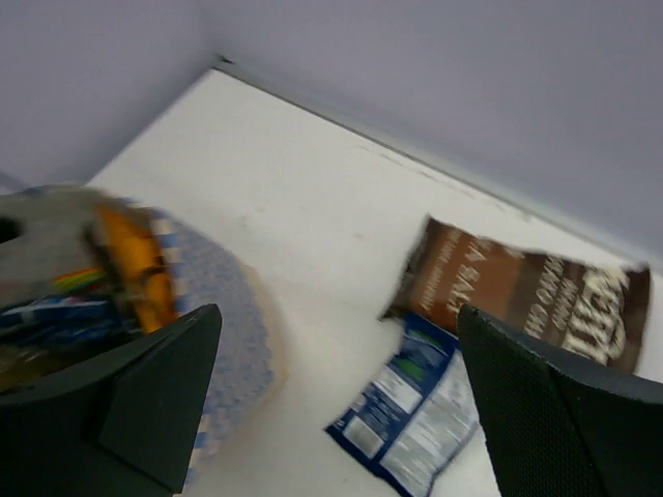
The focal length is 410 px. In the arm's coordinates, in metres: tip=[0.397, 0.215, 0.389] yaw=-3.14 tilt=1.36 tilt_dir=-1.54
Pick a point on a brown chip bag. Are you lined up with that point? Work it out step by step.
Brown chip bag: at (518, 291)
Spot straight below the gripper: (379, 414)
Gap right in the image ≈ 0.161 m
Gap up in the image ≈ 0.120 m
Image right, in the arm's axes = (cos(yaw), sin(yaw)) = (cos(-3.14), sin(-3.14)) = (-1.000, -0.002)
Image up, in the arm's axes = (-sin(yaw), cos(yaw)) = (0.002, -1.000)
Move = gap right × image right + gap up × image up = 0.161 × (-1.000, -0.002) + 0.120 × (0.002, -1.000) = (-0.161, -0.120) m
Goal = tip + move = (0.397, 0.215) + (-0.161, -0.120) = (0.236, 0.095) m
Length of the move = √((-0.161)² + (-0.120)²) = 0.201 m
Lined up (within 0.02 m)? 0.201 ≥ 0.02, so no
